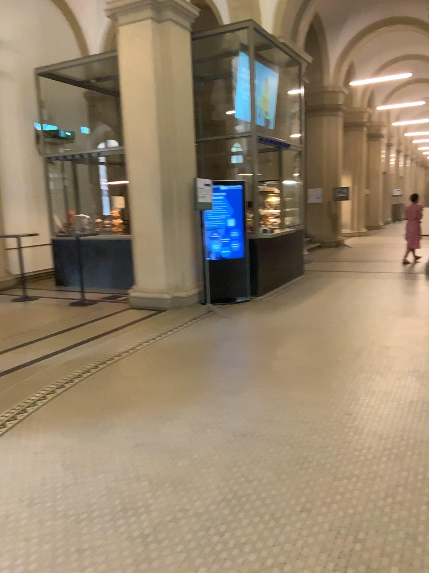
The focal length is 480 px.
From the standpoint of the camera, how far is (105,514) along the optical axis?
233 centimetres

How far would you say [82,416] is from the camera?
3.43m

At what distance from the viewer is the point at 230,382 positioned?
397 centimetres

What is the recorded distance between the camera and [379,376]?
13.0 ft

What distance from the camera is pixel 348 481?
99.5 inches

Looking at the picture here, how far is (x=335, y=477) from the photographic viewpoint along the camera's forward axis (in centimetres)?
257

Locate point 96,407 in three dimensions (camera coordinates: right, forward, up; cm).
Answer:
(-89, 357, -92)

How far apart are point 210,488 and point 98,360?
7.90 feet

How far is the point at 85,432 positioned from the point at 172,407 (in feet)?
2.15

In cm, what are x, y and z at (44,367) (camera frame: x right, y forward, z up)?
(-160, 446, -77)

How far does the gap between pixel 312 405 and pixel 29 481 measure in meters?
1.95

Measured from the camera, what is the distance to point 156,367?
4.41 meters

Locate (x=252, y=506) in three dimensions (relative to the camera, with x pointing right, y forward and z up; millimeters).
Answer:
(184, 2354, -1091)

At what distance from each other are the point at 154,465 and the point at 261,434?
736 millimetres

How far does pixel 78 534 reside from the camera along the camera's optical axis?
2.19 m

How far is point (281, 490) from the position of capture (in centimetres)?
247
